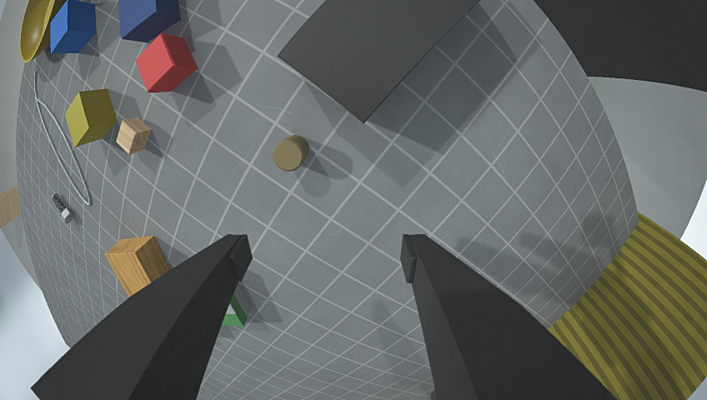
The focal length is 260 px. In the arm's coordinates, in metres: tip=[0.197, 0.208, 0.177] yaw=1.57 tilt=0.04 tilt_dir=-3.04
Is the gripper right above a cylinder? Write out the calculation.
Cylinder: pixel (291, 152)
Where the gripper would land: (336, 173)
Gap right in the image ≈ -0.026 m
Gap up in the image ≈ 0.020 m
Image right, in the arm's axes = (cos(yaw), sin(yaw)) = (cos(1.57), sin(1.57)) = (0.001, 1.000)
Image up, in the arm's axes = (-sin(yaw), cos(yaw)) = (-1.000, 0.001)
Move = gap right × image right + gap up × image up = -0.026 × (0.001, 1.000) + 0.020 × (-1.000, 0.001) = (-0.020, -0.026) m
New position = tip + move = (0.197, 0.208) + (-0.020, -0.026) = (0.177, 0.182) m
Distance to move = √((-0.020)² + (-0.026)²) = 0.033 m
Lined up (within 0.02 m)? 0.033 ≥ 0.02, so no
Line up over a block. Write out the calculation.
Block: pixel (165, 63)
Where the gripper would land: (336, 173)
Gap right in the image ≈ -0.109 m
Gap up in the image ≈ 0.088 m
Image right, in the arm's axes = (cos(yaw), sin(yaw)) = (cos(1.57), sin(1.57)) = (0.001, 1.000)
Image up, in the arm's axes = (-sin(yaw), cos(yaw)) = (-1.000, 0.001)
Move = gap right × image right + gap up × image up = -0.109 × (0.001, 1.000) + 0.088 × (-1.000, 0.001) = (-0.088, -0.109) m
New position = tip + move = (0.197, 0.208) + (-0.088, -0.109) = (0.109, 0.099) m
Distance to move = √((-0.088)² + (-0.109)²) = 0.140 m
Already lined up (within 0.02 m)? 0.140 ≥ 0.02, so no
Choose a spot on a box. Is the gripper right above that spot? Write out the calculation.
Box: pixel (368, 46)
Where the gripper would land: (336, 173)
Gap right in the image ≈ 0.019 m
Gap up in the image ≈ 0.078 m
Image right, in the arm's axes = (cos(yaw), sin(yaw)) = (cos(1.57), sin(1.57)) = (0.001, 1.000)
Image up, in the arm's axes = (-sin(yaw), cos(yaw)) = (-1.000, 0.001)
Move = gap right × image right + gap up × image up = 0.019 × (0.001, 1.000) + 0.078 × (-1.000, 0.001) = (-0.078, 0.019) m
New position = tip + move = (0.197, 0.208) + (-0.078, 0.019) = (0.119, 0.227) m
Distance to move = √((-0.078)² + 0.019²) = 0.080 m
Lined up (within 0.02 m)? 0.080 ≥ 0.02, so no
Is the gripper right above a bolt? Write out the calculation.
Bolt: pixel (67, 212)
Where the gripper would land: (336, 173)
Gap right in the image ≈ -0.353 m
Gap up in the image ≈ -0.029 m
Image right, in the arm's axes = (cos(yaw), sin(yaw)) = (cos(1.57), sin(1.57)) = (0.001, 1.000)
Image up, in the arm's axes = (-sin(yaw), cos(yaw)) = (-1.000, 0.001)
Move = gap right × image right + gap up × image up = -0.353 × (0.001, 1.000) + (-0.029) × (-1.000, 0.001) = (0.029, -0.353) m
New position = tip + move = (0.197, 0.208) + (0.029, -0.353) = (0.226, -0.145) m
Distance to move = √(0.029² + (-0.353)²) = 0.354 m
Lined up (within 0.02 m)? 0.354 ≥ 0.02, so no
